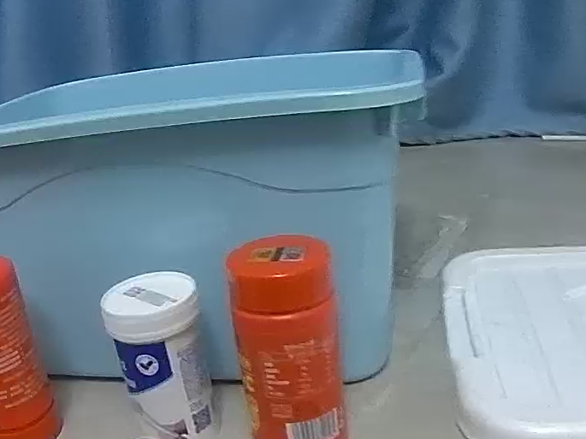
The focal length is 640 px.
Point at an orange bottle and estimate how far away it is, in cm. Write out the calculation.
Position in the image: (284, 304)
Edge pixels: (240, 357), (338, 346)
Size in pixels = sqrt((338 - 240)^2 + (357 - 346)^2) = 99 px
Actual size: about 4.6 cm
Distance from the camera = focal length * actual size / size in pixels = 640 * 4.6 / 99 = 29.7 cm
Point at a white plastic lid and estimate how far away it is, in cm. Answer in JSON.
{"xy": [156, 304], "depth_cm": 29.1}
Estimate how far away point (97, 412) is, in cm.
35.3
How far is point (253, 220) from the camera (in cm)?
31.4
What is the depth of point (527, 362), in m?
0.362
